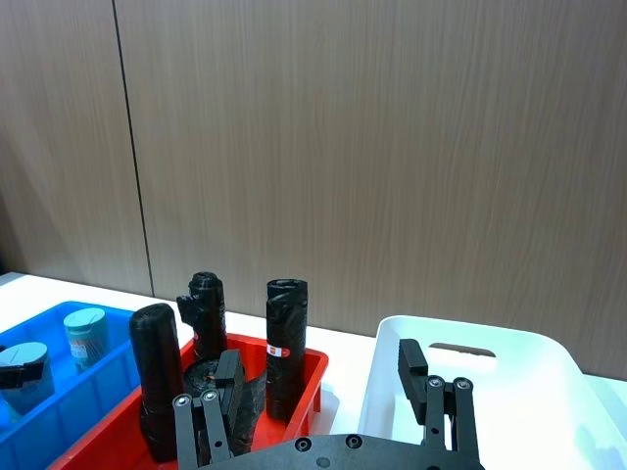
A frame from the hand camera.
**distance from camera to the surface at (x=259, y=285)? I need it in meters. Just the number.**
0.67

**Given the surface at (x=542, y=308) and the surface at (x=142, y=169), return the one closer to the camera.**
surface at (x=542, y=308)

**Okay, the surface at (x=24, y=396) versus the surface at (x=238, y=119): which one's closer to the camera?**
surface at (x=24, y=396)

